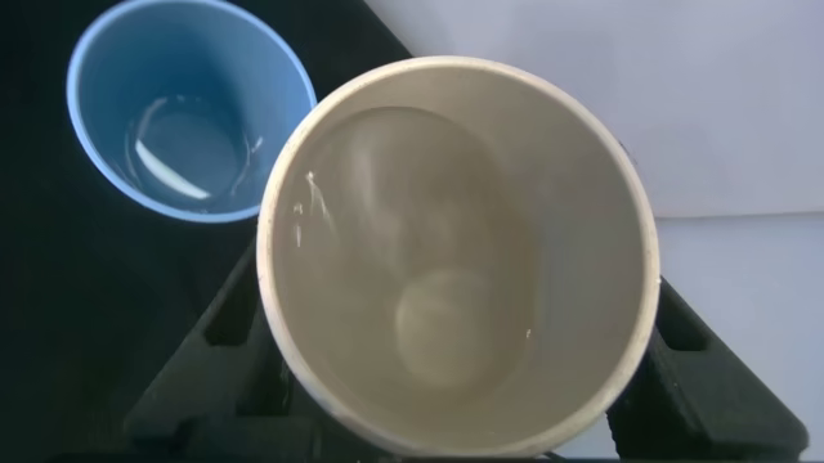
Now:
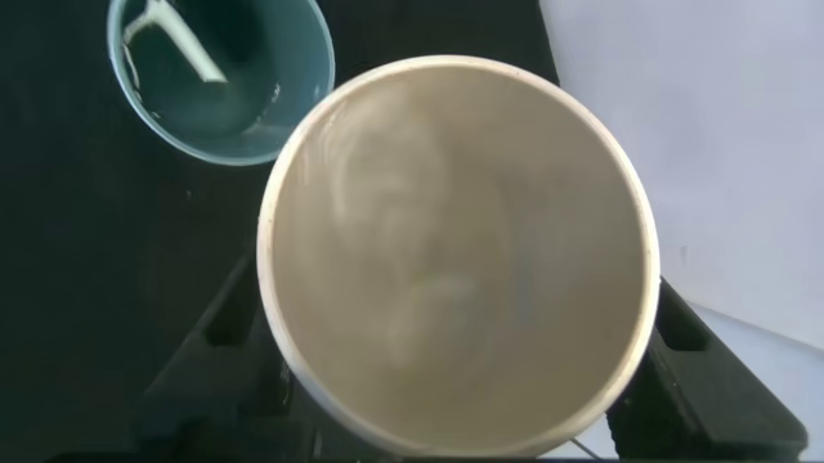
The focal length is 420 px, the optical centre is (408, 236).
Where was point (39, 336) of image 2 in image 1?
out of view
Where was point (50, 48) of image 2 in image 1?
out of view
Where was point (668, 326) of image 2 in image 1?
on the gripper
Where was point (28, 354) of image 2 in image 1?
out of view
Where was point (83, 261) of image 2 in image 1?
out of view
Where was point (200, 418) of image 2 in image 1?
on the gripper
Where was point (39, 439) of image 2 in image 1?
out of view
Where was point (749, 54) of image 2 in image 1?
out of view
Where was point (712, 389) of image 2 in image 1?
on the gripper
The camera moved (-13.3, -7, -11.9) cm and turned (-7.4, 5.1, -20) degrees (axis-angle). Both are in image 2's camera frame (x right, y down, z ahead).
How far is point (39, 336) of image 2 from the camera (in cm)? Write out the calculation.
Same point in image 1: out of view, so can't triangulate
Depth ≈ 21.3 cm
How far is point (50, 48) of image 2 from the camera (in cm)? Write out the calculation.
Same point in image 1: out of view, so can't triangulate
Depth ≈ 18.9 cm
